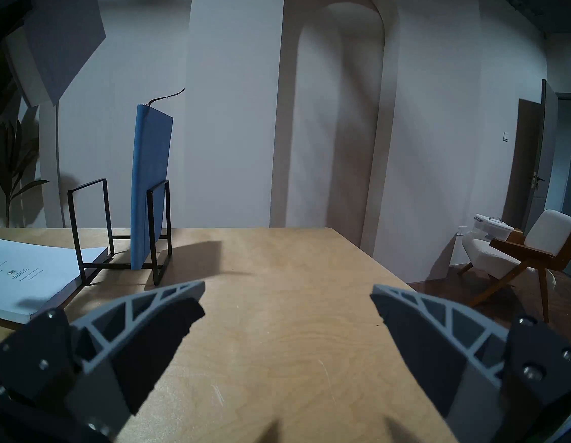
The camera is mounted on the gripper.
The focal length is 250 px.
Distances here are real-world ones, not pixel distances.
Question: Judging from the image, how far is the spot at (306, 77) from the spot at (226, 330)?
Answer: 164.9 cm.

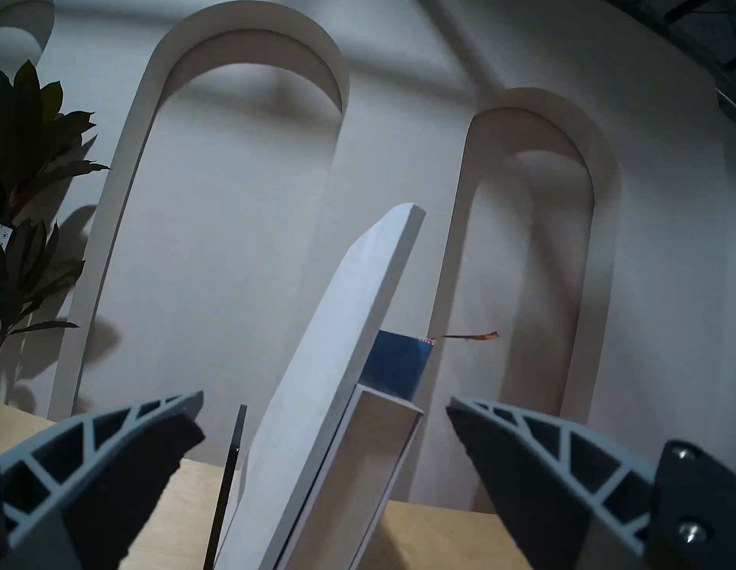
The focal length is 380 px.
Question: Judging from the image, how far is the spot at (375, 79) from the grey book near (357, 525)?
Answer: 158.7 cm.

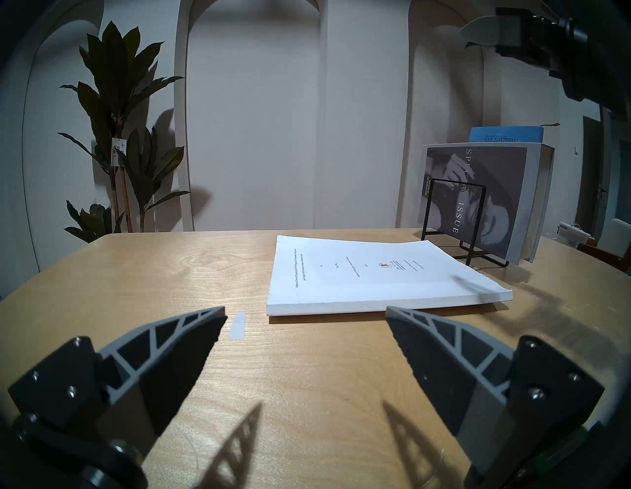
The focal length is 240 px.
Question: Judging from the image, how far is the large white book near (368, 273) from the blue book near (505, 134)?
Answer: 34.9 cm.

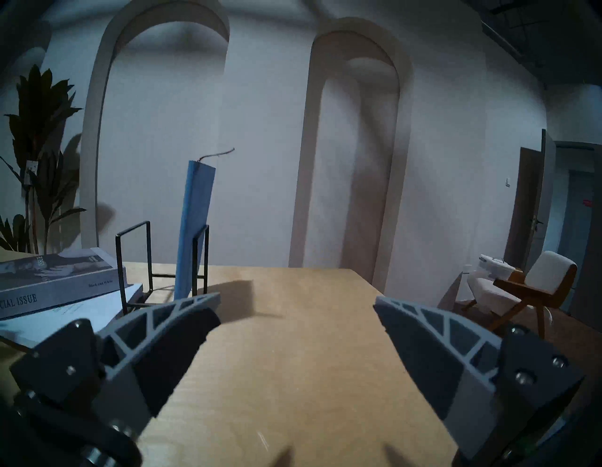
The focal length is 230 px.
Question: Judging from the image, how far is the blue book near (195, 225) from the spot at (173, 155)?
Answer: 133.6 cm.

